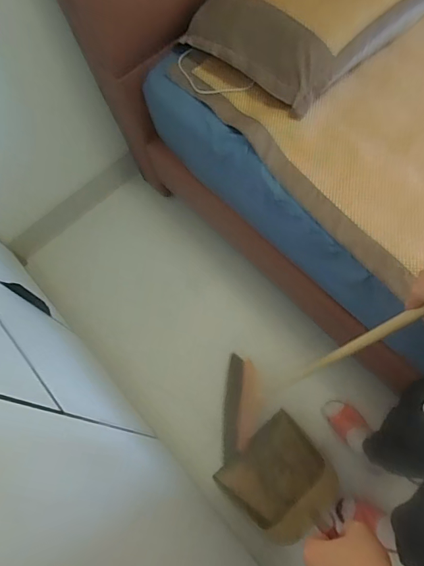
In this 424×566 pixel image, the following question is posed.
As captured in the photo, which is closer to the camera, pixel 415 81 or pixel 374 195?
pixel 374 195

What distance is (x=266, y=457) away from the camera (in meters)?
1.187

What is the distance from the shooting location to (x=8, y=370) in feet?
2.551

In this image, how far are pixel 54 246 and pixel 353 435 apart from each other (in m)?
1.200

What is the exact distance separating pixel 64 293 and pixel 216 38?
0.989 meters

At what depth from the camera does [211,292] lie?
1581mm

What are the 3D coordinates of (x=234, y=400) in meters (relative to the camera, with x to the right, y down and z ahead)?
(0.067, 0.351, 1.213)

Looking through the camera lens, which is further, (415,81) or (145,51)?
(145,51)

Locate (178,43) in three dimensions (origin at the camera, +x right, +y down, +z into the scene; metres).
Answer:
(-0.082, -0.594, 1.064)

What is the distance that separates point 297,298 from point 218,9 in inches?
29.18

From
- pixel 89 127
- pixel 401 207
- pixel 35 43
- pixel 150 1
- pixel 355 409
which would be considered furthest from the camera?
pixel 89 127

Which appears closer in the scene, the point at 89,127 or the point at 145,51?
the point at 145,51

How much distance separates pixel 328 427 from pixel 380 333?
0.631 m

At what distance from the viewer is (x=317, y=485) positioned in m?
1.071

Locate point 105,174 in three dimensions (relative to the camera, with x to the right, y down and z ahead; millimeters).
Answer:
(-393, -398, 1581)

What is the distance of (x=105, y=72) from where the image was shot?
1152 mm

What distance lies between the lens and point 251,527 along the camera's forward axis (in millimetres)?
1049

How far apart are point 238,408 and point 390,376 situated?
435 millimetres

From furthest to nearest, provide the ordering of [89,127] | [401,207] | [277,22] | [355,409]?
1. [89,127]
2. [355,409]
3. [277,22]
4. [401,207]

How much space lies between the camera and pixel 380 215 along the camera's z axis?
82.9cm

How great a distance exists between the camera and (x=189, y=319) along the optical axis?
1586mm

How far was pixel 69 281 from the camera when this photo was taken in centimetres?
155.5

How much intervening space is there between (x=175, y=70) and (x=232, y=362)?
0.812 m
